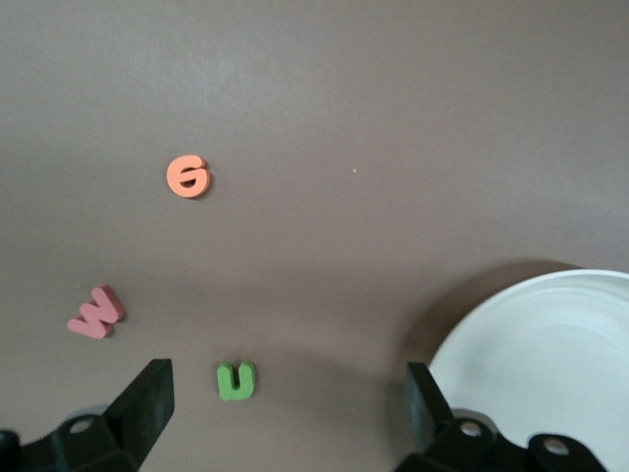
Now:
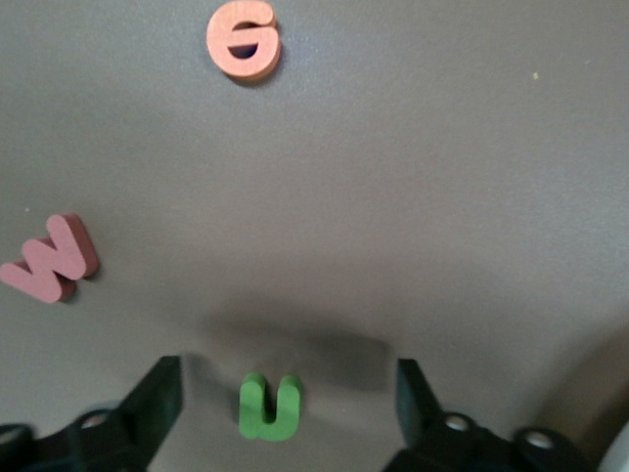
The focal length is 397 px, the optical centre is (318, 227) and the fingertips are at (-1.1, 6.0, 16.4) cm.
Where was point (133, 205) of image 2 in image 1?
[140, 275]
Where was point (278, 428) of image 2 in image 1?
[242, 391]
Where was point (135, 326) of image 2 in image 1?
[151, 345]
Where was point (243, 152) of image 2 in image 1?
[198, 236]
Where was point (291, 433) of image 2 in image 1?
[250, 394]
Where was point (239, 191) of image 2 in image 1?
[200, 258]
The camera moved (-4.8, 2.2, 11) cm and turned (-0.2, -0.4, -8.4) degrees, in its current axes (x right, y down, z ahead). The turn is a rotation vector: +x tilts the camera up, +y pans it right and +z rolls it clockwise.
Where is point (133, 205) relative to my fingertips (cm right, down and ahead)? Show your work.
Same point in image 1: (140, 275)
Lens distortion: small
With the camera's turn undone = (140, 275) rotated by (0.2, 0.4, 8.4) degrees = (138, 247)
Disparity in y = 247 - 205 = 42 px
Pixels from centre = 247 - 227 = 20 px
Depth = (focal length · move down - pixels from centre · move ahead) / disparity = (397 · 2.2 - 20 · 11) / 42 = (873.4 - 220) / 42 = 653.4 / 42 = 15.6 cm
Right of the camera = (x - centre x) · depth / focal length = (133 - 318) · 15.6 / 397 = -7.3 cm
Down from the camera = (y - centre y) · depth / focal length = (205 - 227) · 15.6 / 397 = -0.9 cm
Offset = (right, down, depth) - fingertips = (-7.3, -0.9, 15.6) - (-1.1, 6.0, 16.4) = (-6.2, -6.9, -0.8) cm
Between the fingers? no
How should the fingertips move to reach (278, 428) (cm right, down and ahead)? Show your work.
Same point in image 1: (242, 391)
Lens distortion: small
With the camera's turn undone = (242, 391) rotated by (0.2, 0.4, 8.4) degrees = (222, 377)
Disparity in x = 222 - 278 = -56 px
Pixels from centre = 222 - 318 = -96 px
Depth = (focal length · move right - pixels from centre · move ahead) / disparity = (397 · (-4.8) - (-96) · 11) / (-56) = (-1905.6 - (-1056)) / (-56) = -849.6 / (-56) = 15.2 cm
Right of the camera = (x - centre x) · depth / focal length = (278 - 318) · 15.2 / 397 = -1.5 cm
Down from the camera = (y - centre y) · depth / focal length = (428 - 227) · 15.2 / 397 = 7.7 cm
Offset = (right, down, depth) - fingertips = (-1.5, 7.7, 15.2) - (-1.1, 6.0, 16.4) = (-0.4, 1.7, -1.2) cm
Between the fingers? maybe
